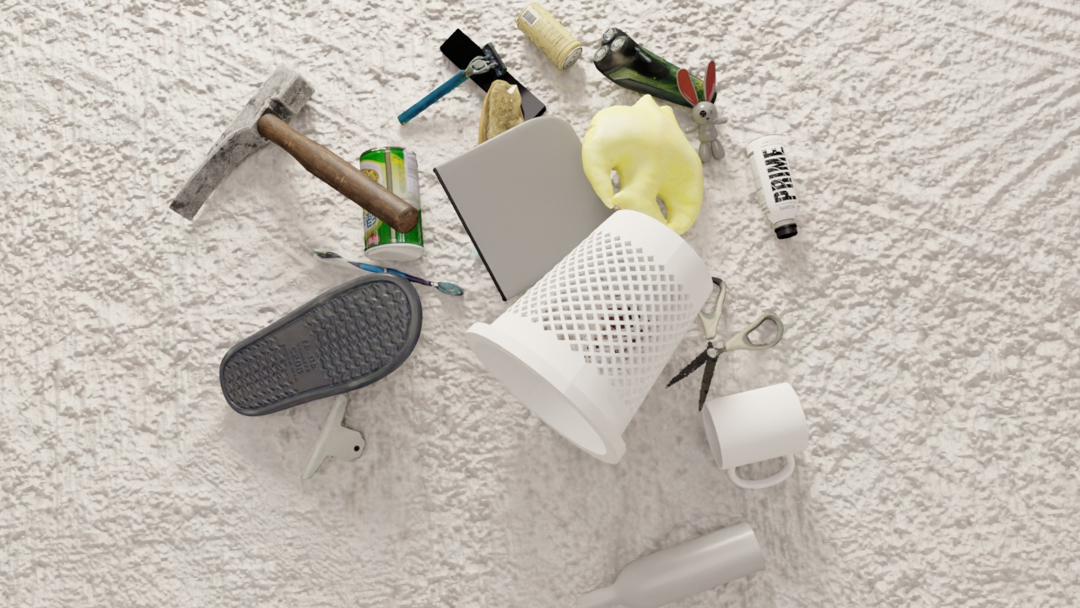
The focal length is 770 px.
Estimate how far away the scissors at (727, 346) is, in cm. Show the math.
Opposite edges: (759, 317), (700, 410)
Actual size across the line of sight ≈ 12.0 cm
Apparent size = √((759 − 700)² + (410 − 317)²) = 110 px
Depth = focal length × actual size ÷ apparent size = 770 × 12.0 ÷ 110 = 84.0 cm
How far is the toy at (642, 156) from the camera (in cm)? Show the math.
Opposite edges: (648, 94), (648, 216)
Actual size across the line of sight ≈ 13.4 cm
Apparent size = 216 − 94 = 122 px
Depth = focal length × actual size ÷ apparent size = 770 × 13.4 ÷ 122 = 84.6 cm
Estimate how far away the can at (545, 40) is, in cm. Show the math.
Opposite edges: (523, 9), (575, 62)
Actual size across the line of sight ≈ 8.9 cm
Apparent size = √((575 − 523)² + (62 − 9)²) = 74 px
Depth = focal length × actual size ÷ apparent size = 770 × 8.9 ÷ 74 = 92.6 cm
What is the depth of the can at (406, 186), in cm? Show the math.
Opposite edges: (388, 147), (395, 261)
Actual size across the line of sight ≈ 13.1 cm
Apparent size = √((395 − 388)² + (261 − 147)²) = 114 px
Depth = focal length × actual size ÷ apparent size = 770 × 13.1 ÷ 114 = 88.5 cm
